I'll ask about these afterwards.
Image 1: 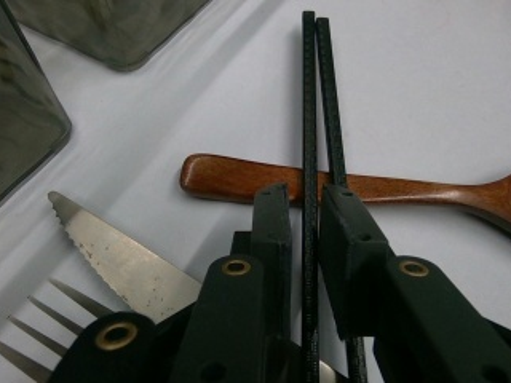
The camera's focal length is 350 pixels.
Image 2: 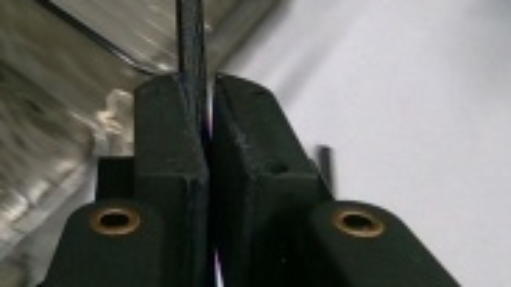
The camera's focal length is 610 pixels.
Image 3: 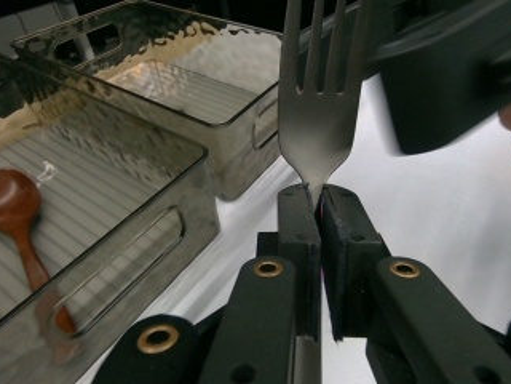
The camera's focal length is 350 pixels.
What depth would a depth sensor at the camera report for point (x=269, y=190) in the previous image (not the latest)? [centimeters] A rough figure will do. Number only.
8
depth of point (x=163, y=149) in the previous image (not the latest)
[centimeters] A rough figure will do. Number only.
8
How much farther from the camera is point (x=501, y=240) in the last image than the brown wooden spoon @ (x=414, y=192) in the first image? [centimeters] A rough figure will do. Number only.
12
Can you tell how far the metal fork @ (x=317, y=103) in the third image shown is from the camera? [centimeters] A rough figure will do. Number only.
10
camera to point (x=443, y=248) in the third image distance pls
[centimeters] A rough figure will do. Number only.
25
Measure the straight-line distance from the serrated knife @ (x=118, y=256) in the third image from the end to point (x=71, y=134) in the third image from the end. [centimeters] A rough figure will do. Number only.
6
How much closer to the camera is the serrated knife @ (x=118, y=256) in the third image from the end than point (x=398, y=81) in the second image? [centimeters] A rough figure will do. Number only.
22
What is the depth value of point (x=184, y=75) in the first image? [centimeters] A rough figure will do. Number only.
16
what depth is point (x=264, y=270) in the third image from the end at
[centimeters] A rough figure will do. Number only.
7
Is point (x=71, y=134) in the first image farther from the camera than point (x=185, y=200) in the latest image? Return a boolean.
False
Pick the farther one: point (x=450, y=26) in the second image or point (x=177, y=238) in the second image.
point (x=450, y=26) in the second image
